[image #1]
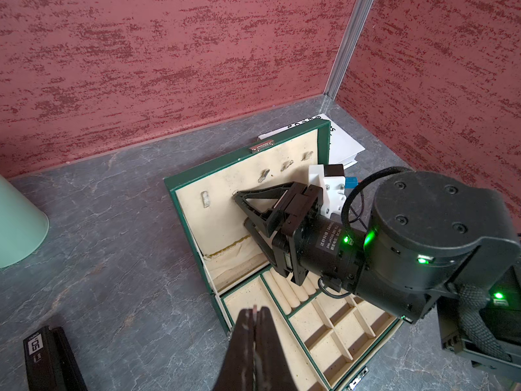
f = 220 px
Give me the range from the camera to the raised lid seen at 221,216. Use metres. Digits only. 0.286
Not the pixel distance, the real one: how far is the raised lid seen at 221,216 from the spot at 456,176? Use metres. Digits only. 0.644
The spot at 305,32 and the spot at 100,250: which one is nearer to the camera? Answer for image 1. spot at 100,250
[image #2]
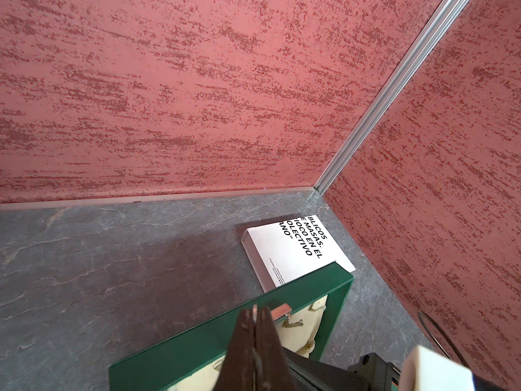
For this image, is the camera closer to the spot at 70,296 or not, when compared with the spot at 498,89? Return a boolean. true
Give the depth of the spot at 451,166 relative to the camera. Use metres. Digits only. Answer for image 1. 0.588
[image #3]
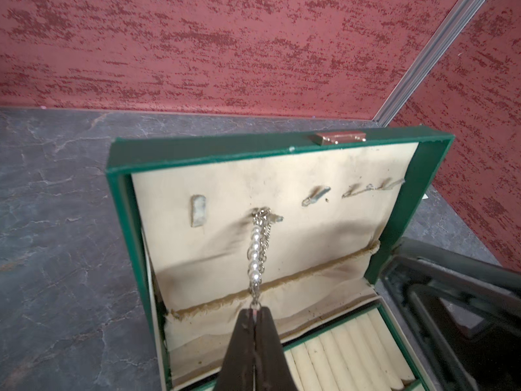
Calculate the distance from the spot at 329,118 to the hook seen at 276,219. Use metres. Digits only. 0.527
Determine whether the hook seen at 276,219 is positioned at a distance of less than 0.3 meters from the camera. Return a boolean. true
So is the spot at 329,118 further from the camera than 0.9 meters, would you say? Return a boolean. false
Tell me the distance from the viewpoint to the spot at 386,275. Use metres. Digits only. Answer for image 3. 0.116
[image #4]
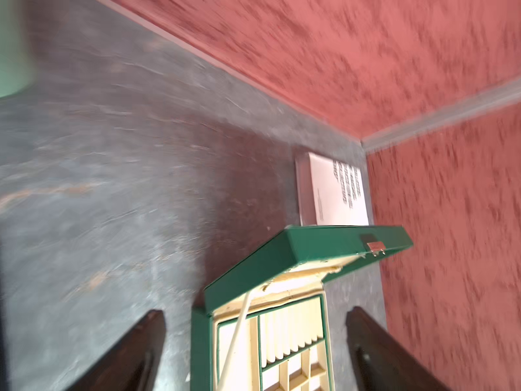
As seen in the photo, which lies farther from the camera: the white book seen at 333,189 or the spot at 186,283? white book seen at 333,189
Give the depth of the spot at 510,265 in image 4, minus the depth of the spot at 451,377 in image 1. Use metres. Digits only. 0.189
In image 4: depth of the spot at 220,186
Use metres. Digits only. 0.370
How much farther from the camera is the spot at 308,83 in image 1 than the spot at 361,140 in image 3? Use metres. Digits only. 0.617
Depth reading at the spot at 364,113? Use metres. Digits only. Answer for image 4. 0.652
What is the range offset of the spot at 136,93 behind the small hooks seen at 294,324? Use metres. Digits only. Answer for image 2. 0.089
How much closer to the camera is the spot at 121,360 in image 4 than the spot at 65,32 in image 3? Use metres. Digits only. 0.244
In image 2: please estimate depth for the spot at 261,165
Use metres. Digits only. 0.608
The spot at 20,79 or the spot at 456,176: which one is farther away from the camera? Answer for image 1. spot at 456,176
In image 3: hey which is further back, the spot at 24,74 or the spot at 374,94 spot at 374,94
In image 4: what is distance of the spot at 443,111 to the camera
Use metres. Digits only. 0.638
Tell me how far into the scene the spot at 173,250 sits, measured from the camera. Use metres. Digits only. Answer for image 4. 0.303
